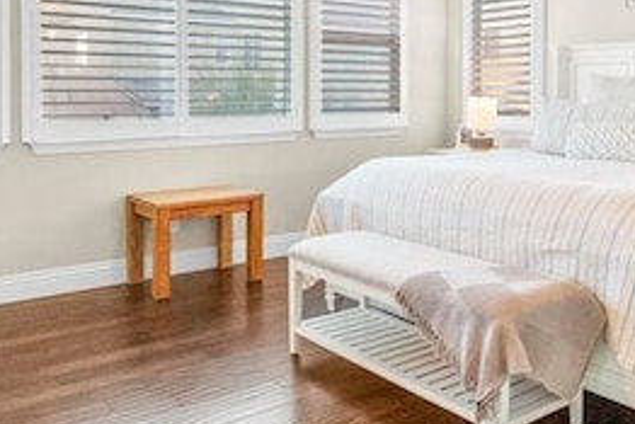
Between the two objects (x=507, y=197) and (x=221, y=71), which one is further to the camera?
(x=221, y=71)

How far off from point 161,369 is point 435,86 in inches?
140

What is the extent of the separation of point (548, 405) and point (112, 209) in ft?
9.89

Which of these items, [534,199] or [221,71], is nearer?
[534,199]

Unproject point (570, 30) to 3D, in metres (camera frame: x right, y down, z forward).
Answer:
(1.83, -1.31, 4.96)

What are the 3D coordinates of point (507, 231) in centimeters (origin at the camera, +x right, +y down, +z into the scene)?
(75, 7, 283)

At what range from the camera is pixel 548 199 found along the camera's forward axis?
9.02 feet

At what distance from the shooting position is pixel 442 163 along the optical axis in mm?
3599

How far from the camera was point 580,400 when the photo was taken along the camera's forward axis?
259 centimetres

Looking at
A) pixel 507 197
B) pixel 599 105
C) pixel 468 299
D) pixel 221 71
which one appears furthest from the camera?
pixel 221 71

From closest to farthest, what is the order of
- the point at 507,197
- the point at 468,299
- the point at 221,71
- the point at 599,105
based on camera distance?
the point at 468,299
the point at 507,197
the point at 599,105
the point at 221,71

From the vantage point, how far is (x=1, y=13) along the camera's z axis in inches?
162

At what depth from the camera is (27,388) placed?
3.19 m

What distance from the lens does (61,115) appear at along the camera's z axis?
4.40 metres

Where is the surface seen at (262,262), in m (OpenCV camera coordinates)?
(-0.33, 0.31, 4.90)

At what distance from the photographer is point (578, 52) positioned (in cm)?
483

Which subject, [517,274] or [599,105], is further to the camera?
[599,105]

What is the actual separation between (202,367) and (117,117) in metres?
1.90

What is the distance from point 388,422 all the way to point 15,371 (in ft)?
5.41

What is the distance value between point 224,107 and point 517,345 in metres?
3.14

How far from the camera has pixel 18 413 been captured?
2.97 m

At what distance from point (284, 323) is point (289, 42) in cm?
219

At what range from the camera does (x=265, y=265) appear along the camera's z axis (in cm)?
508
